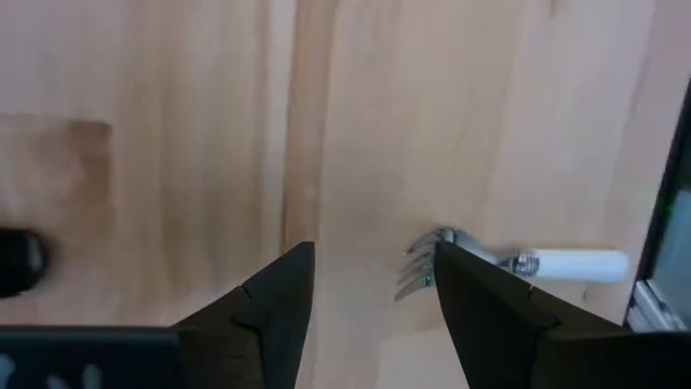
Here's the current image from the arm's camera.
Along the gripper's axis, how far is the white-handled fork at (518, 263) ahead of the jaws? No need to be exact.

Around 4 cm forward.

The gripper needs to line up with the white-handled fork at (518, 263); what side-to-side move does that take? No need to be exact.

That's 6 cm right.

In the image seen by the wrist camera, must the arm shift upward or downward to aim at the white-handled fork at (518, 263)?

Down, in the camera frame.

